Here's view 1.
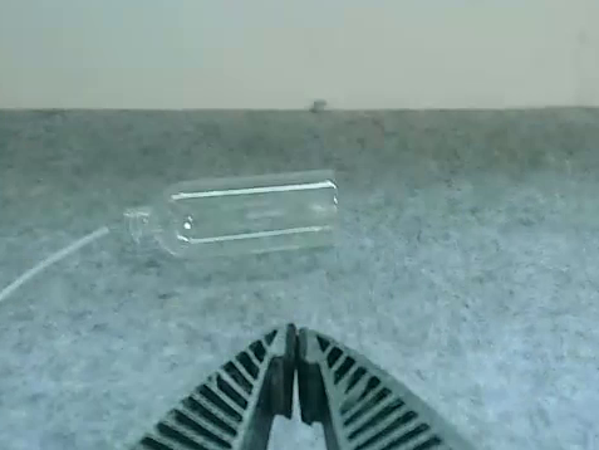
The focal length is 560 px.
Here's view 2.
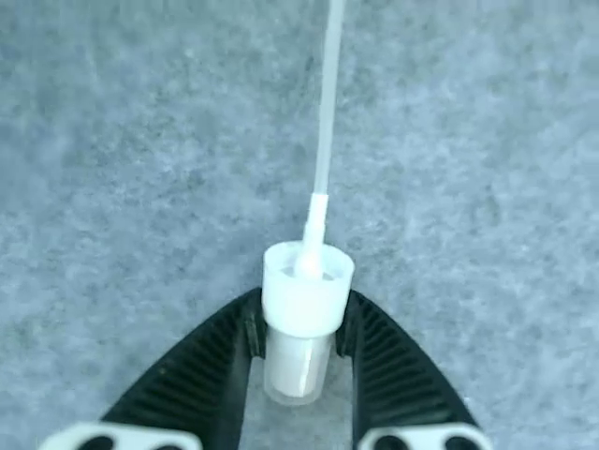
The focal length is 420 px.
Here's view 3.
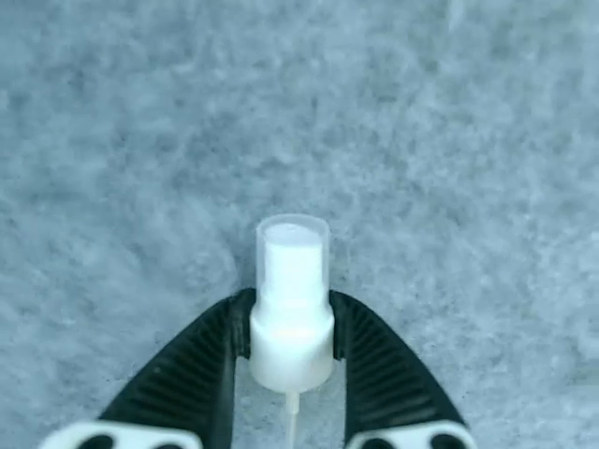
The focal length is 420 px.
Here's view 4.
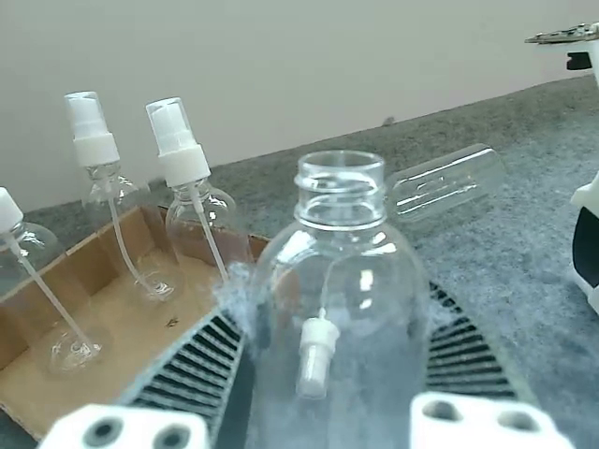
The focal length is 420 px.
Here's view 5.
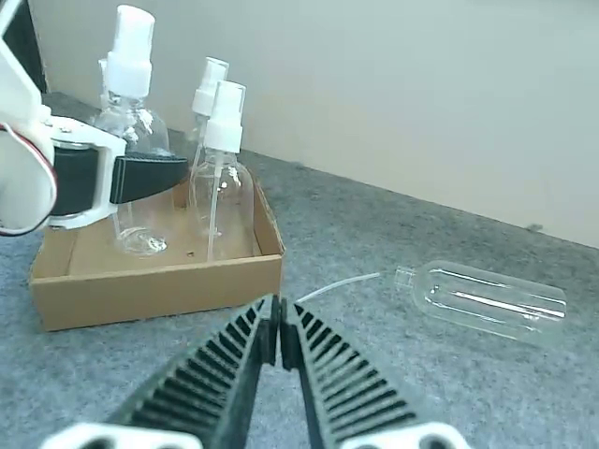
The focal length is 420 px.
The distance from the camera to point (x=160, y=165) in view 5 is 225 millimetres.
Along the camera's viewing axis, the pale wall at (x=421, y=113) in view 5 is 425 millimetres out.
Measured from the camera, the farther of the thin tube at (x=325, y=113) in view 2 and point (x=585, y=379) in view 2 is point (x=585, y=379) in view 2.
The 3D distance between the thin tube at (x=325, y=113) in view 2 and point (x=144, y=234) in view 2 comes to 60 millimetres.
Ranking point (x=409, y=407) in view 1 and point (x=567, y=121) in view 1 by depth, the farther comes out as point (x=567, y=121) in view 1.
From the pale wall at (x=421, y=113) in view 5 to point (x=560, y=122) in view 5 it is 122 millimetres.
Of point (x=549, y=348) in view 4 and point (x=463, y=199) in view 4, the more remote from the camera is point (x=463, y=199) in view 4.
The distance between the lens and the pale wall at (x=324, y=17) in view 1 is 405 millimetres.
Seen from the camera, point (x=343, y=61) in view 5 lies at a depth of 438 millimetres.
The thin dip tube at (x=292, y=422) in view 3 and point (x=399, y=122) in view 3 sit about 113 millimetres from each other.
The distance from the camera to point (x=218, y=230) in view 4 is 229 millimetres.
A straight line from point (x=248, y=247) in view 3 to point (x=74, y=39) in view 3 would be 68 millimetres long.
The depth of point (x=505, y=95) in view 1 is 430 millimetres.
